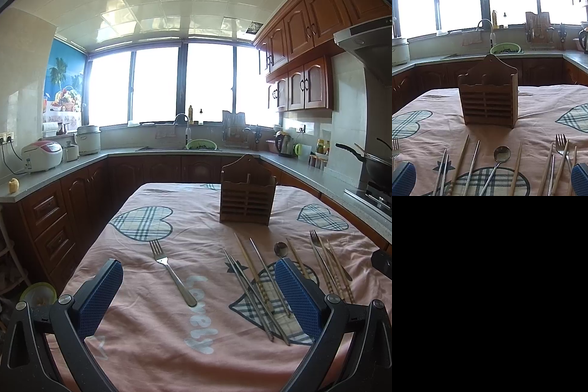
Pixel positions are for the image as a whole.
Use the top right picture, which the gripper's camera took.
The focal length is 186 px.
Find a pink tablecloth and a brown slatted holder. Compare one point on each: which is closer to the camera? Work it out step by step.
Pink tablecloth: at (549, 114), depth ≈ 53.3 cm
Brown slatted holder: at (489, 103), depth ≈ 47.5 cm
Depths: 47.5 < 53.3
Closer to the camera: brown slatted holder
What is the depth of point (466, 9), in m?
2.13
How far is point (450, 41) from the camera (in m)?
2.14
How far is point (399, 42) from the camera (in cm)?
171.5
